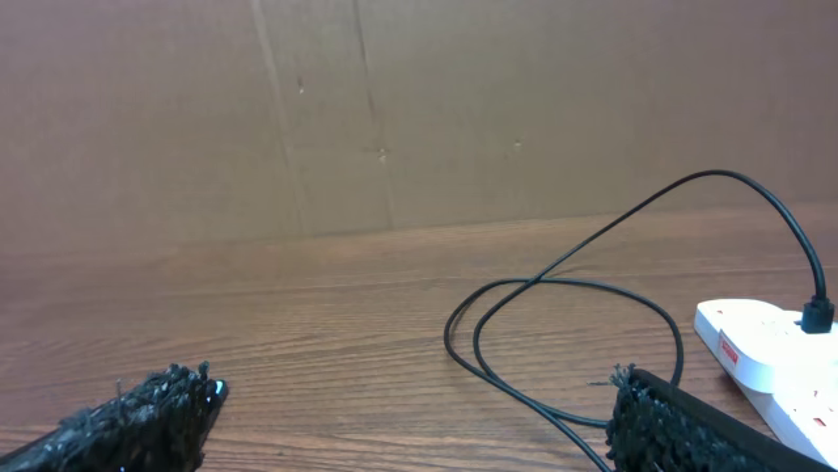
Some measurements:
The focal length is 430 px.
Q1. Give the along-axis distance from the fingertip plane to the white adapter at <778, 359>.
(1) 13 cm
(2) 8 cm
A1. (1)

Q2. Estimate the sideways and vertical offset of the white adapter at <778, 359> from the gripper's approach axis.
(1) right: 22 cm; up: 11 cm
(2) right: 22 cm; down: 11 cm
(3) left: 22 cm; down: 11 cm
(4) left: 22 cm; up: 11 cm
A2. (2)

